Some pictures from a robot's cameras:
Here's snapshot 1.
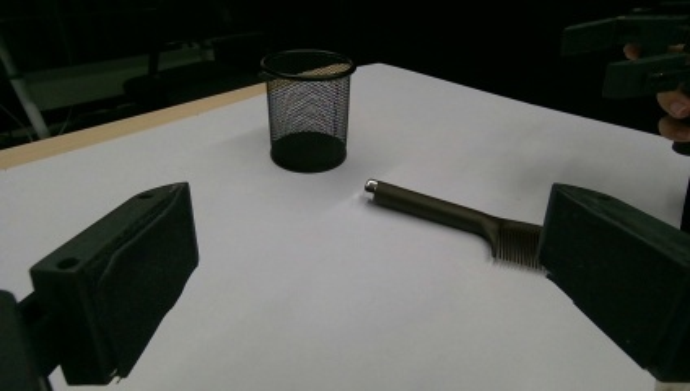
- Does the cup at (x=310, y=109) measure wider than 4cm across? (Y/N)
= Y.
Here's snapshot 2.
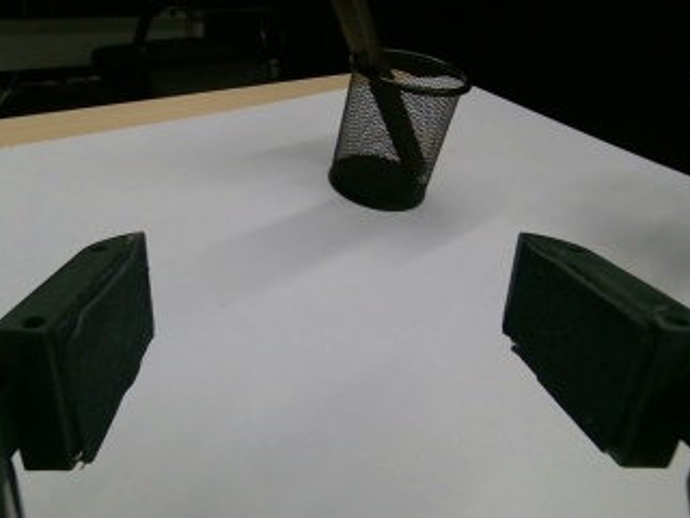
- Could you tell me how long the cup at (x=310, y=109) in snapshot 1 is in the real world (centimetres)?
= 12.7
